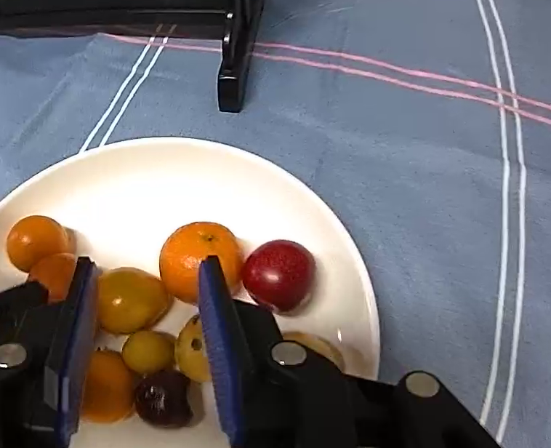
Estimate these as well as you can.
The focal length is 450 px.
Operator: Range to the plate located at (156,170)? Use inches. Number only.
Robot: 10.9
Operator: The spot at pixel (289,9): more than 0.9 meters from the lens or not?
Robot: no
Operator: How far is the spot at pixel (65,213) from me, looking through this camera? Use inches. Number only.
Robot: 10.6
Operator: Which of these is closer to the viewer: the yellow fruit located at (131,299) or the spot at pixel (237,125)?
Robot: yellow fruit located at (131,299)
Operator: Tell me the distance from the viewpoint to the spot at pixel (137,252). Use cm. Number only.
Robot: 26.6
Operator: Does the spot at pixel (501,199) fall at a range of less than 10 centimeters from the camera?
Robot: no
